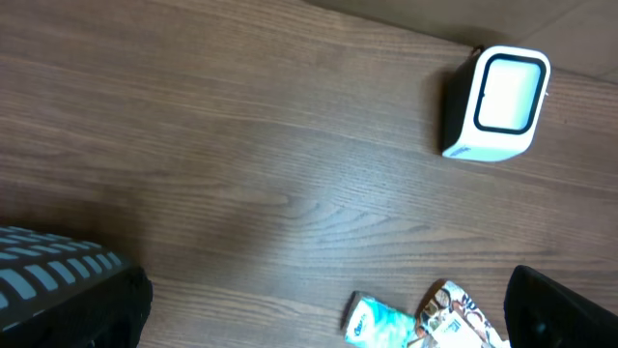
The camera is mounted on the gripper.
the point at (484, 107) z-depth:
0.353 m
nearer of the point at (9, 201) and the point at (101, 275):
the point at (101, 275)
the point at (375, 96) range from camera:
0.414 m
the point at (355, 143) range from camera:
0.405 m
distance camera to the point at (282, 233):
0.385 m
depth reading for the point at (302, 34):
0.411 m
